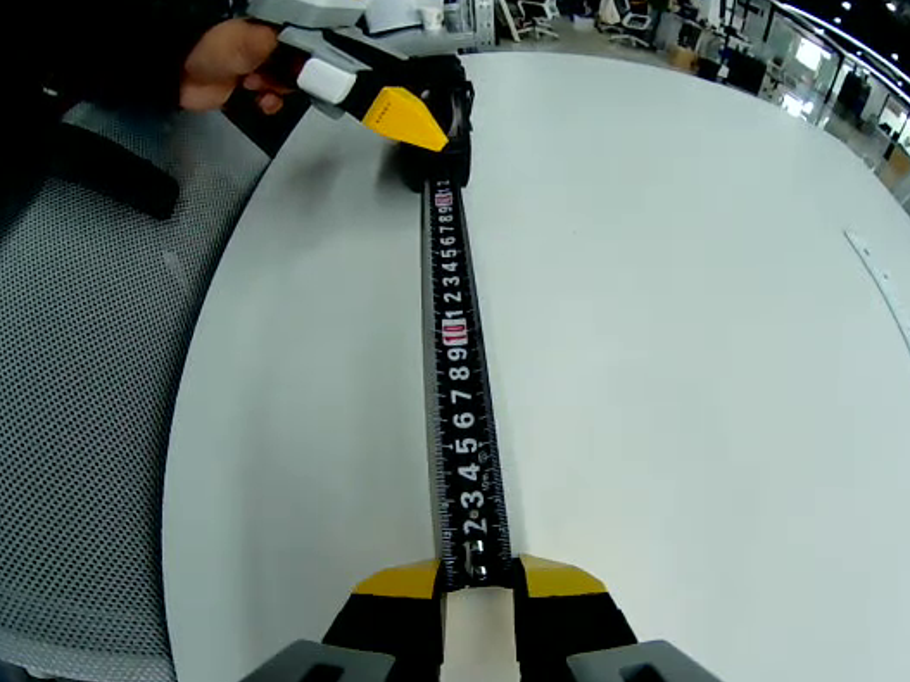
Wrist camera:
Question: What distance separates the tape measure from the camera?
Answer: Estimated at 12.2 centimeters.

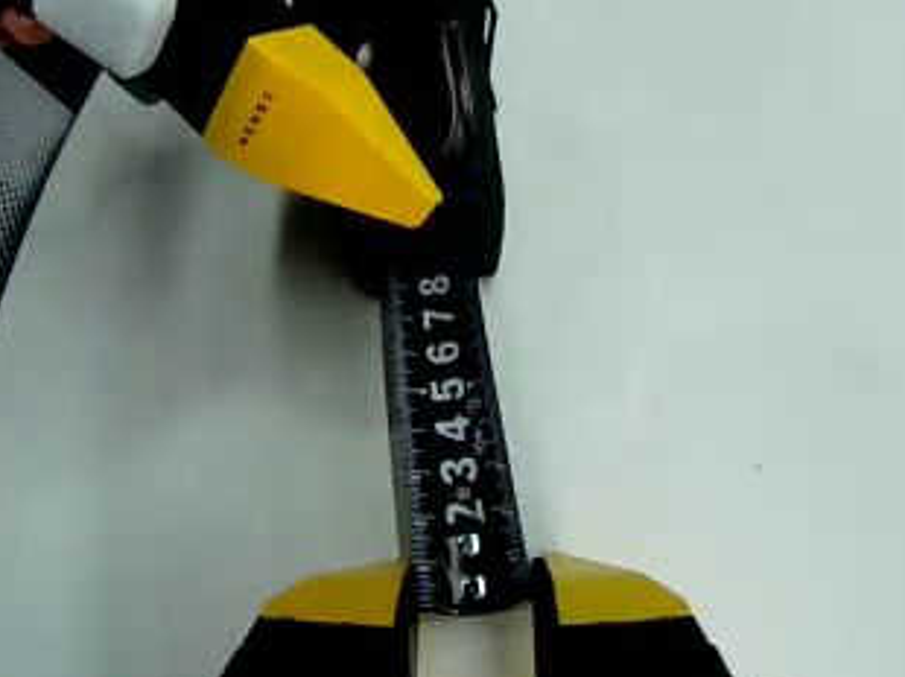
Question: What distance separates the tape measure from the camera?
Answer: Estimated at 12.0 centimeters.

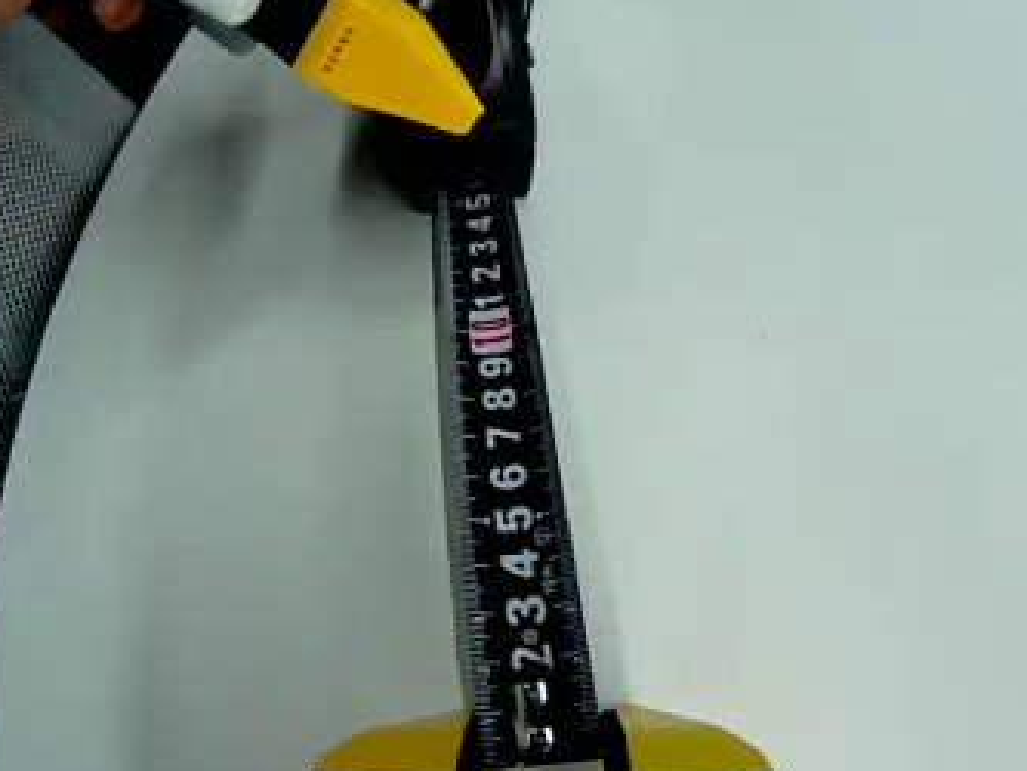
Question: What distance separates the tape measure at x=522, y=636 from the camera?
Answer: Estimated at 12.5 centimeters.

